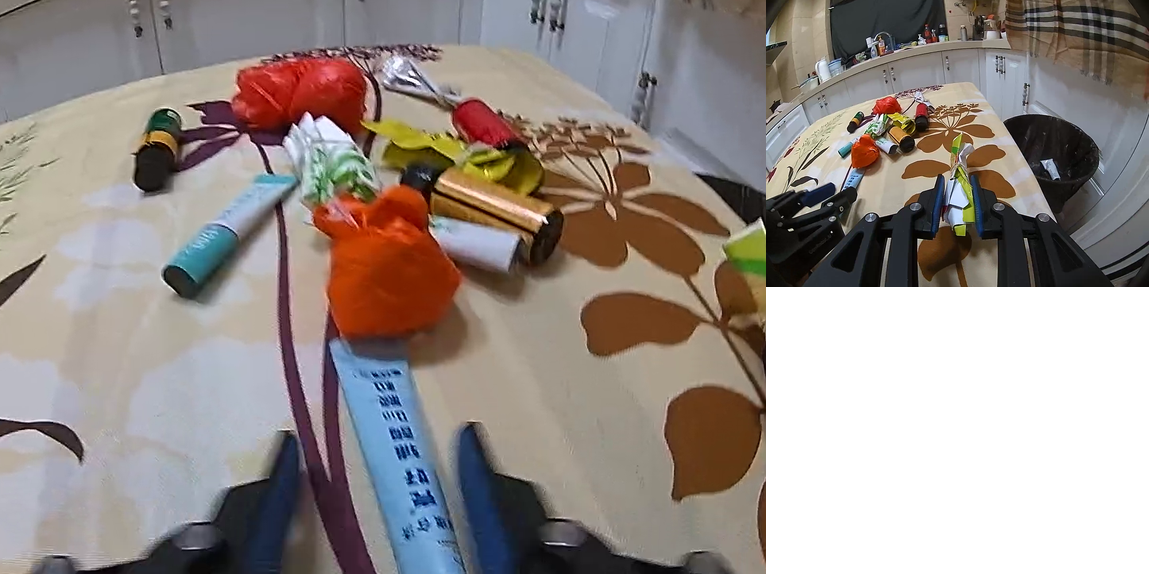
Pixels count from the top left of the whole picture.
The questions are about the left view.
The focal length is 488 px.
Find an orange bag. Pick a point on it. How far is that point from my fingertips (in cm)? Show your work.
Where the fingertips would meet: pixel (377, 449), depth ≈ 13.1 cm
Orange bag: pixel (387, 274), depth ≈ 13.8 cm
Ahead = object depth - fingertip depth = 13.8 - 13.1 = 0.7 cm
Right of the fingertips ≈ 0.3 cm
Down from the fingertips ≈ -4.8 cm
Straight-line distance = √(ahead² + right² + down²) = √(0.7² + 0.3² + (-4.8)²) = 4.9 cm
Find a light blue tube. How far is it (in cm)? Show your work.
Position in the image: (395, 465)
Edges: (368, 476), (432, 456)
Size in the image = √((432 - 368)² + (476 - 456)²) = 67 px
Physical size ≈ 1.7 cm
Depth = focal length · physical size / size in the image = 488 · 1.7 / 67 = 12.4 cm
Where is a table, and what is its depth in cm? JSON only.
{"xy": [14, 386], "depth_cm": 14.4}
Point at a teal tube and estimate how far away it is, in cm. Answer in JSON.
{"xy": [224, 235], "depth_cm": 18.6}
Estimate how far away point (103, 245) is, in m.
0.20
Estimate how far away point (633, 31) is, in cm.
60.3
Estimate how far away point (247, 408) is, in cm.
14.3
